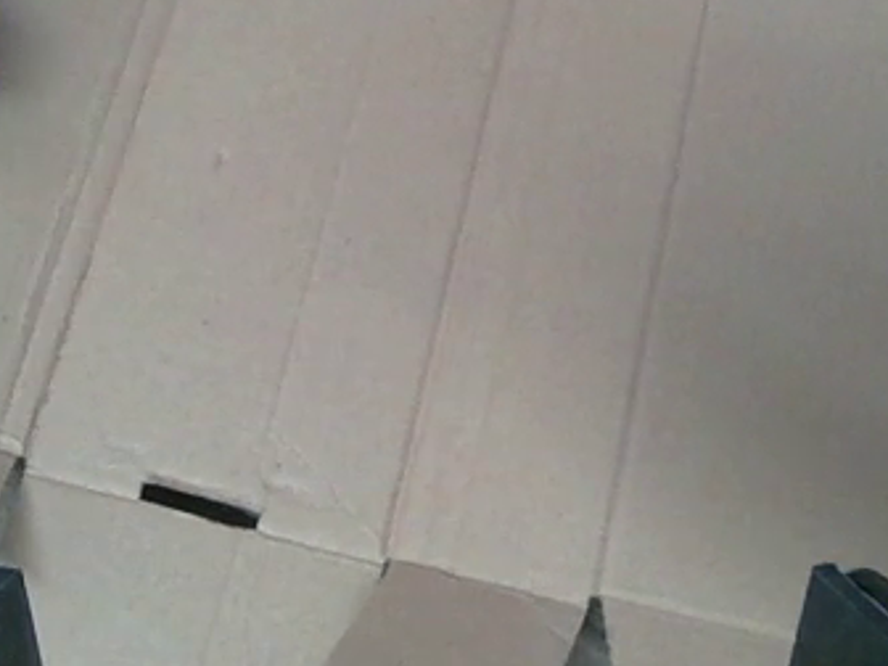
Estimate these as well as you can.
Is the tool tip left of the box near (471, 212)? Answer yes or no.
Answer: yes
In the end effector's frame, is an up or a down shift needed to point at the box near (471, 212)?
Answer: Shift down.
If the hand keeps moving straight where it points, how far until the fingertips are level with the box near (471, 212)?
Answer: Around 15.9 centimeters to go.
